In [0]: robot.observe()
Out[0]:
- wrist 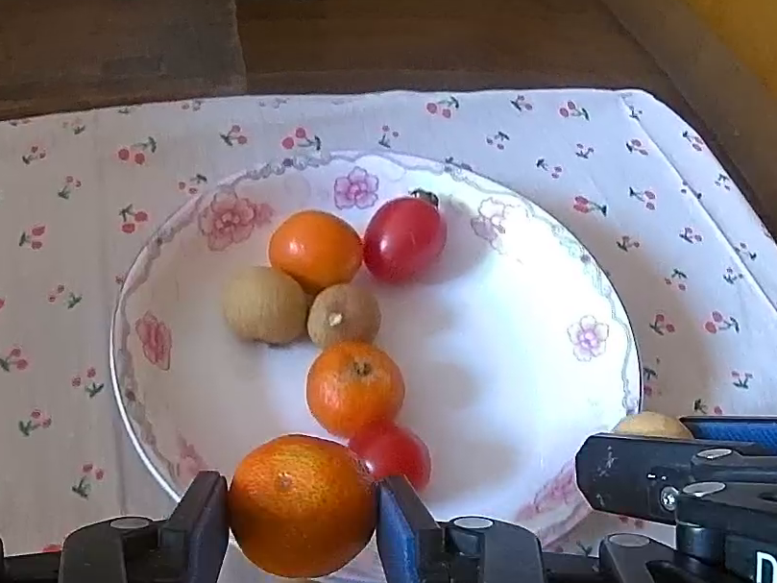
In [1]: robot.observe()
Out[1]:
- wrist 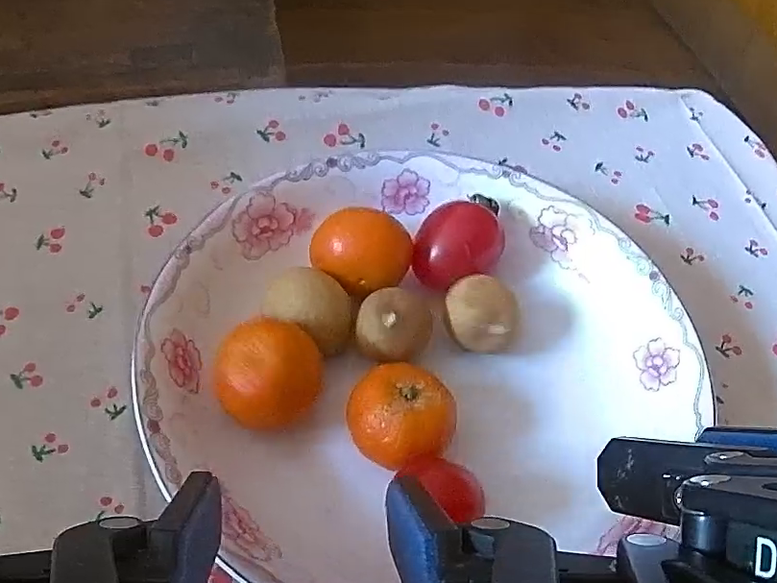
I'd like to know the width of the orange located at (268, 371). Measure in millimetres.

Just about 35 mm.

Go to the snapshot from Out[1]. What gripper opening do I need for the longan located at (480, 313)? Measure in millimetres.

About 26 mm across.

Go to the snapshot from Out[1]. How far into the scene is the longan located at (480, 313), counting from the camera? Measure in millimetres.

Around 234 mm.

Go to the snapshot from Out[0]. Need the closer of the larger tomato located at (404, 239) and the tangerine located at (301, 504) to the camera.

The nearer one is the tangerine.

